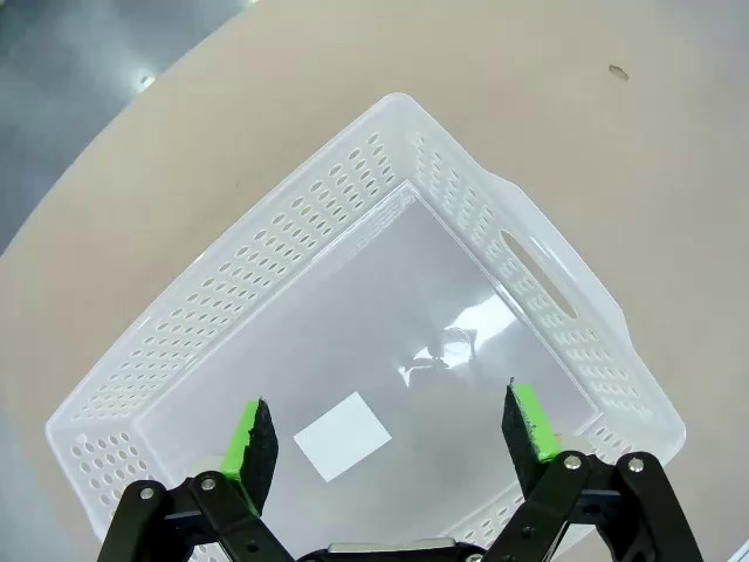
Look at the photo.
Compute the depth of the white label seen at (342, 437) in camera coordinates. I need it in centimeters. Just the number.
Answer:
24.3
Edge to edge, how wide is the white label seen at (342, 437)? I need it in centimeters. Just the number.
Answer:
3.6
